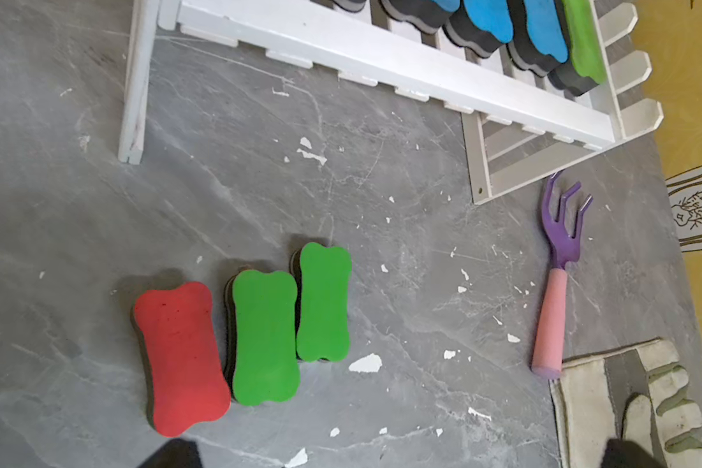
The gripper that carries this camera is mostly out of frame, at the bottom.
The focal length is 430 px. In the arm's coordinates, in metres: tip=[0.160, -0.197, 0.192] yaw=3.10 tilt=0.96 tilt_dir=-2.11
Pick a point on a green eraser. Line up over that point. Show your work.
Green eraser: pixel (325, 264)
Going straight down, the gripper lands at: (216, 416)
Offset right in the image ≈ 0.059 m
Offset up in the image ≈ 0.086 m
Image right, in the arm's axes = (cos(yaw), sin(yaw)) = (cos(3.10), sin(3.10)) = (-0.999, 0.042)
Image up, in the arm's axes = (-sin(yaw), cos(yaw)) = (-0.042, -0.999)
Move = offset right × image right + offset up × image up = 0.059 × (-0.999, 0.042) + 0.086 × (-0.042, -0.999) = (-0.063, -0.083) m
Target = tip + move = (0.160, -0.197) + (-0.063, -0.083) = (0.097, -0.280) m
Length of the move = √((-0.063)² + (-0.083)²) = 0.104 m
Lined up before the move (within 0.02 m)? 0.104 ≥ 0.02, so no
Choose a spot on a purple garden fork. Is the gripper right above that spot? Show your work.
Purple garden fork: pixel (551, 328)
Going straight down, the gripper lands at: (216, 416)
Offset right in the image ≈ 0.292 m
Offset up in the image ≈ 0.060 m
Image right, in the arm's axes = (cos(yaw), sin(yaw)) = (cos(3.10), sin(3.10)) = (-0.999, 0.042)
Image up, in the arm's axes = (-sin(yaw), cos(yaw)) = (-0.042, -0.999)
Move = offset right × image right + offset up × image up = 0.292 × (-0.999, 0.042) + 0.060 × (-0.042, -0.999) = (-0.294, -0.048) m
Target = tip + move = (0.160, -0.197) + (-0.294, -0.048) = (-0.134, -0.245) m
Length of the move = √((-0.294)² + (-0.048)²) = 0.298 m
Lined up (within 0.02 m)? 0.298 ≥ 0.02, so no
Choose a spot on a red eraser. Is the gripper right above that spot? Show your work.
Red eraser: pixel (172, 315)
Going straight down, the gripper lands at: (216, 416)
Offset right in the image ≈ -0.028 m
Offset up in the image ≈ 0.048 m
Image right, in the arm's axes = (cos(yaw), sin(yaw)) = (cos(3.10), sin(3.10)) = (-0.999, 0.042)
Image up, in the arm's axes = (-sin(yaw), cos(yaw)) = (-0.042, -0.999)
Move = offset right × image right + offset up × image up = -0.028 × (-0.999, 0.042) + 0.048 × (-0.042, -0.999) = (0.026, -0.049) m
Target = tip + move = (0.160, -0.197) + (0.026, -0.049) = (0.186, -0.246) m
Length of the move = √(0.026² + (-0.049)²) = 0.055 m
Lined up (within 0.02 m)? 0.055 ≥ 0.02, so no
